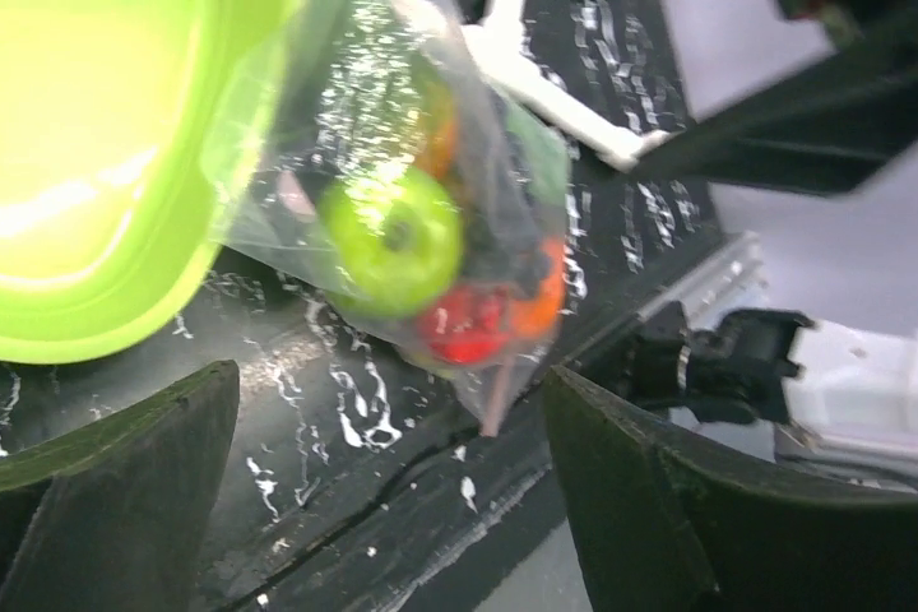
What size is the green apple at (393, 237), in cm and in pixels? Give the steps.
True span ≈ 7.6 cm
Edges: (384, 162), (404, 318)
Span in the image = √((404 - 384)² + (318 - 162)²) = 157 px
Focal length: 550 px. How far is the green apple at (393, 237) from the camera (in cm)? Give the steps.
Depth = focal length × true span / span in the image = 550 × 7.6 / 157 = 26.6 cm
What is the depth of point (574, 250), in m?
0.50
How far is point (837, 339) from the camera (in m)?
0.39
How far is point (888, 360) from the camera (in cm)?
36.6
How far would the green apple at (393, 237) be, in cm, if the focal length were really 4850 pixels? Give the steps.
Depth = focal length × true span / span in the image = 4850 × 7.6 / 157 = 234.8 cm
